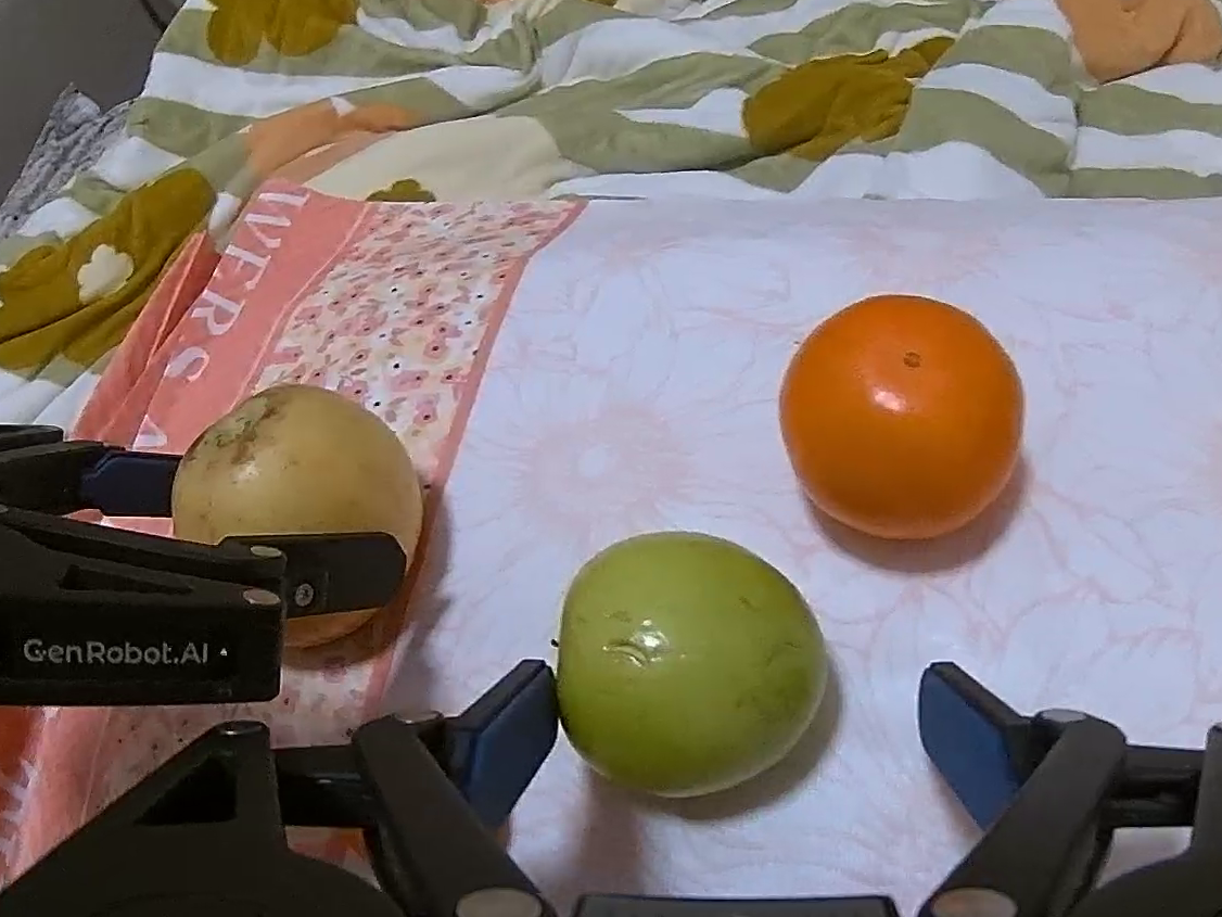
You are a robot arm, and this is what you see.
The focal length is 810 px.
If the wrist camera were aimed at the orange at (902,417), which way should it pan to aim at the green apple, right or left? Left.
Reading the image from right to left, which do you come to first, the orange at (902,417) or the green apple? The orange.
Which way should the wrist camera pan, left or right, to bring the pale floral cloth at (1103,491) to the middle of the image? Right.
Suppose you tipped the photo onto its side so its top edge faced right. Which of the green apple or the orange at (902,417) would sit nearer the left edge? The green apple.
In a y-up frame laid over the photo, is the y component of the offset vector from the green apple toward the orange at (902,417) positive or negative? Positive.
